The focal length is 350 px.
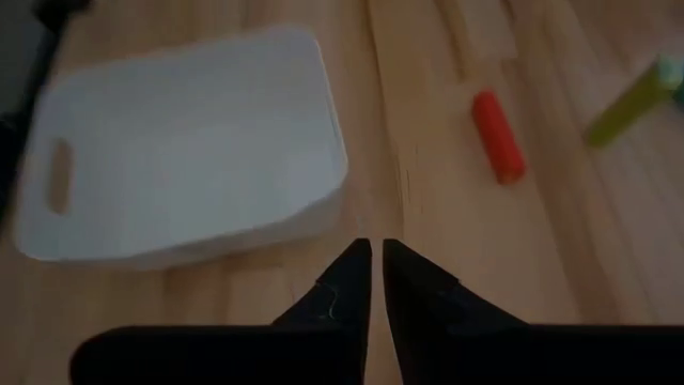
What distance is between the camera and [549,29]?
13.07 inches

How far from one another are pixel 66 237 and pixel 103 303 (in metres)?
0.065

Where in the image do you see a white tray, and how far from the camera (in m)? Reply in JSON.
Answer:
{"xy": [183, 144], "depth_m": 0.302}

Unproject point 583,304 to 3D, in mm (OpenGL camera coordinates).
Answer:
(163, -75, -236)

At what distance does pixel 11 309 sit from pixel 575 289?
410mm

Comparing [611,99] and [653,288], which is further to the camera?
[611,99]

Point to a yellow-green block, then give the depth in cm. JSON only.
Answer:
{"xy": [633, 103], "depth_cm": 24.1}

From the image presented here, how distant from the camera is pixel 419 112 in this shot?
0.304 metres

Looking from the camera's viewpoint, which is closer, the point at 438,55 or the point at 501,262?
the point at 501,262

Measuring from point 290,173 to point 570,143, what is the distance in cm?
23.1

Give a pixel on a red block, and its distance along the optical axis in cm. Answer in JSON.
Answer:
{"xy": [499, 136], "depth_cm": 27.1}

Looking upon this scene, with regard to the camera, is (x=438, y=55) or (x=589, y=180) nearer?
(x=589, y=180)

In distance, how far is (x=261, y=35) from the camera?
242mm

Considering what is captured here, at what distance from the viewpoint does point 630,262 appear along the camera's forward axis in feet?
0.802

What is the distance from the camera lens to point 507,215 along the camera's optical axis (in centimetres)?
26.3

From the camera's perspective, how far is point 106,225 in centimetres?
26.9

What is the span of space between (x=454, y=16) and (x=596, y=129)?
171 mm

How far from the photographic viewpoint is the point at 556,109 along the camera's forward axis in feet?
0.975

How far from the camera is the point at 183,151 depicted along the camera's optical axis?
0.300 m

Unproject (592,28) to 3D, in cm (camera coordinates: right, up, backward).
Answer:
(23.7, 15.9, -32.9)
